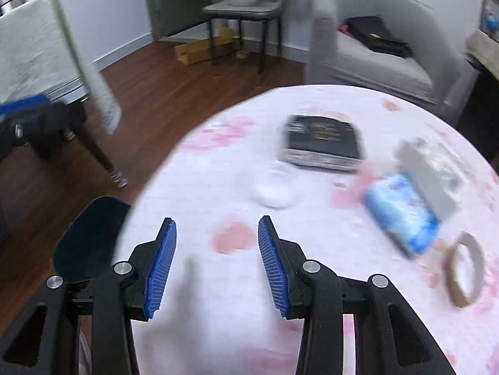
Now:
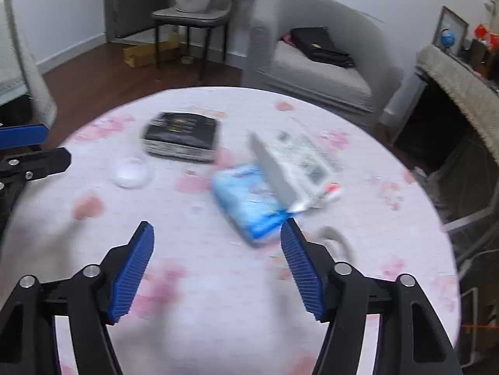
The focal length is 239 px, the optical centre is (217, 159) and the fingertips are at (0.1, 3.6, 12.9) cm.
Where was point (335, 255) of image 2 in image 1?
[463, 258]
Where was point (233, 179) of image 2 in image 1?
[391, 191]
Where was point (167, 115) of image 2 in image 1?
[301, 119]
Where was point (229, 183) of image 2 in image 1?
[389, 196]
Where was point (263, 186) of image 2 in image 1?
[414, 196]
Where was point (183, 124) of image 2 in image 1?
[323, 129]
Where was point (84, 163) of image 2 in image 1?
[210, 179]
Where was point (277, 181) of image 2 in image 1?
[430, 191]
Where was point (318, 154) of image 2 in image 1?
[453, 161]
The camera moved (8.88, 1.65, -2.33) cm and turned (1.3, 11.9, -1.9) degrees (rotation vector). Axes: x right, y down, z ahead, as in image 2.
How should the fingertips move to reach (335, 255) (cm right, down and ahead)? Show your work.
In image 1: (463, 258)
Lens distortion: too large to triangulate
Estimated depth: about 17.0 cm
Right of the camera: about 9.9 cm
Down from the camera: about 8.0 cm
Offset = (right, down, depth) - fingertips = (9.9, 8.0, 17.0) - (0.1, 3.6, 12.9) = (9.8, 4.4, 4.1) cm
Is that point where the fingertips would close? no
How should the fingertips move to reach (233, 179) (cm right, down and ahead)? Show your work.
In image 1: (391, 191)
Lens distortion: too large to triangulate
Estimated depth: about 19.6 cm
Right of the camera = (x - centre x) * depth / focal length = (233 - 217) * 19.6 / 239 = 1.3 cm
Down from the camera = (y - centre y) * depth / focal length = (179 - 159) * 19.6 / 239 = 1.6 cm
Offset = (right, down, depth) - fingertips = (1.3, 1.6, 19.6) - (0.1, 3.6, 12.9) = (1.2, -2.0, 6.7) cm
Is that point where the fingertips would close? no
